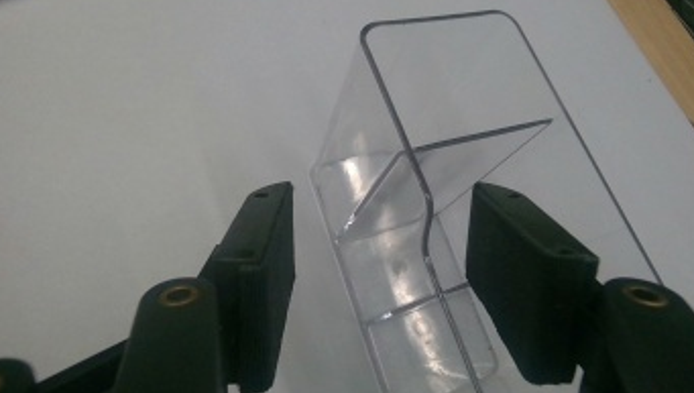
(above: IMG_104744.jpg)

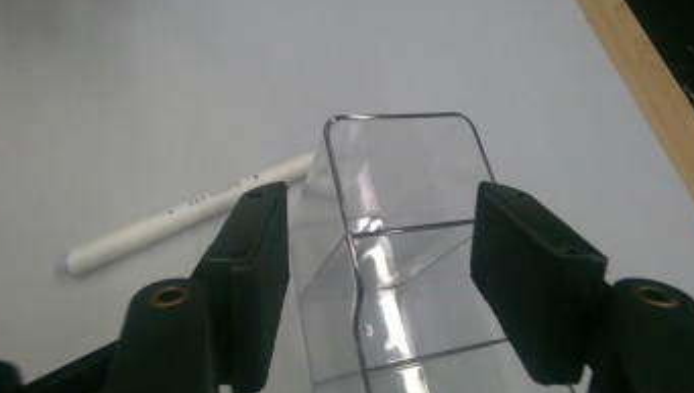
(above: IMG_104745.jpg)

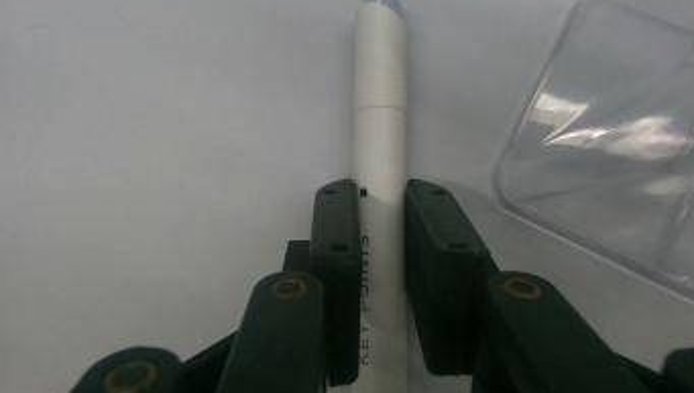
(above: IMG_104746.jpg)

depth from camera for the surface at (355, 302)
The surface at (355, 302) appears at a camera distance of 7.1cm.
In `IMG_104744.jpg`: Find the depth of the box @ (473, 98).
Relative to the camera, the box @ (473, 98) sits at a depth of 17.5cm.
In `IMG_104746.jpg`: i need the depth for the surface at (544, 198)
The distance between the lens and the surface at (544, 198) is 10.9cm.
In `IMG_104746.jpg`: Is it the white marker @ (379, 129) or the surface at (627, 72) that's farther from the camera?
For the white marker @ (379, 129) versus the surface at (627, 72), the deeper object is the surface at (627, 72).
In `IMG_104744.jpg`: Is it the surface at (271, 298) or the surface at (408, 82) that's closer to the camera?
Checking the surface at (271, 298) against the surface at (408, 82), the one with less depth is the surface at (271, 298).
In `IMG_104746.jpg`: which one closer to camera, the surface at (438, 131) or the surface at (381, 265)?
Of the surface at (438, 131) and the surface at (381, 265), the one in front from the camera's view is the surface at (381, 265).
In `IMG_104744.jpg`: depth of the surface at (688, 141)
Seen from the camera, the surface at (688, 141) lies at a depth of 30.6cm.
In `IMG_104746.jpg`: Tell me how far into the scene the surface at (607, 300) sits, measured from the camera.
Measured from the camera, the surface at (607, 300) is 10.6cm away.
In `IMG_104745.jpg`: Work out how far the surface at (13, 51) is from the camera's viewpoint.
Seen from the camera, the surface at (13, 51) lies at a depth of 24.1cm.
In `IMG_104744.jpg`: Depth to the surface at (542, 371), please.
The scene depth at the surface at (542, 371) is 7.8cm.
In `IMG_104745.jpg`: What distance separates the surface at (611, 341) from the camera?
The camera is separated from the surface at (611, 341) by 6.5cm.
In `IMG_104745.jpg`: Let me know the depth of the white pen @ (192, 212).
The scene depth at the white pen @ (192, 212) is 22.3cm.
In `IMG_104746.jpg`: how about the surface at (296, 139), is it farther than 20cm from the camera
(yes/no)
no
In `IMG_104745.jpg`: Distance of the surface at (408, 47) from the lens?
The surface at (408, 47) has a depth from the camera of 33.1cm.
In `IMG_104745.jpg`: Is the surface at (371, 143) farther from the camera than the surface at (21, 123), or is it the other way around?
Of the surface at (371, 143) and the surface at (21, 123), the camera is farther from the surface at (21, 123).
